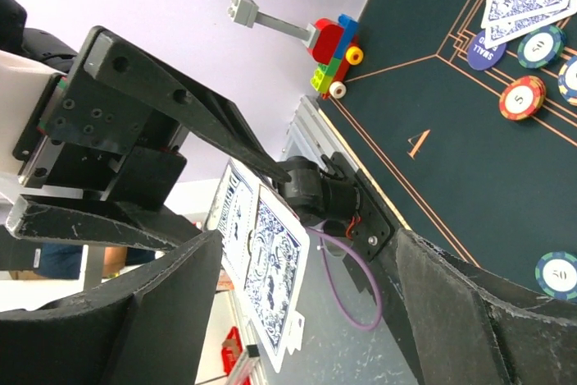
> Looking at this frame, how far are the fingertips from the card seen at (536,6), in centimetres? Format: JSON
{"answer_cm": 37.3}
